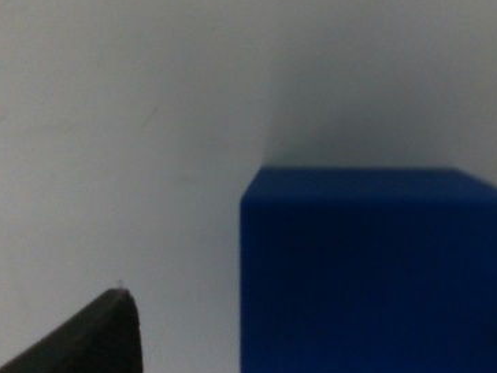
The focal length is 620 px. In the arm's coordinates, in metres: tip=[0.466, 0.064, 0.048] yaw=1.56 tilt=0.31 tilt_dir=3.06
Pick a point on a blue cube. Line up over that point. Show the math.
Blue cube: at (384, 248)
Where the gripper would land: (323, 345)
Offset right in the image ≈ 0.010 m
Offset up in the image ≈ 0.020 m
Image right, in the arm's axes = (cos(yaw), sin(yaw)) = (cos(1.56), sin(1.56)) = (0.011, 1.000)
Image up, in the arm's axes = (-sin(yaw), cos(yaw)) = (-1.000, 0.011)
Move = offset right × image right + offset up × image up = 0.010 × (0.011, 1.000) + 0.020 × (-1.000, 0.011) = (-0.020, 0.010) m
Target = tip + move = (0.466, 0.064) + (-0.020, 0.010) = (0.446, 0.074) m
Length of the move = √((-0.020)² + 0.010²) = 0.022 m
Already lined up (within 0.02 m)? 0.022 ≥ 0.02, so no
